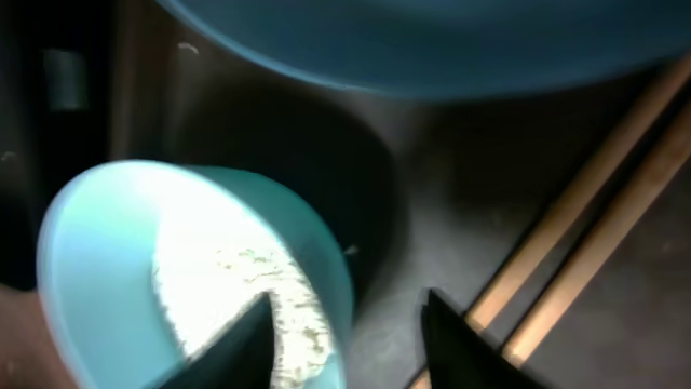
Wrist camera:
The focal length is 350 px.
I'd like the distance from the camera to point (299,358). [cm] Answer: I'd say 14.0 centimetres.
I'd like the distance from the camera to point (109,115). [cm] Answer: I'd say 15.3 centimetres.
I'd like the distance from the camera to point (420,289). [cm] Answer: I'd say 13.0 centimetres.
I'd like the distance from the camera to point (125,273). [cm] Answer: I'd say 15.1 centimetres.
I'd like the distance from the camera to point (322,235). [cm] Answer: I'd say 12.7 centimetres.
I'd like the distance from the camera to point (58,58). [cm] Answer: I'd say 13.2 centimetres.
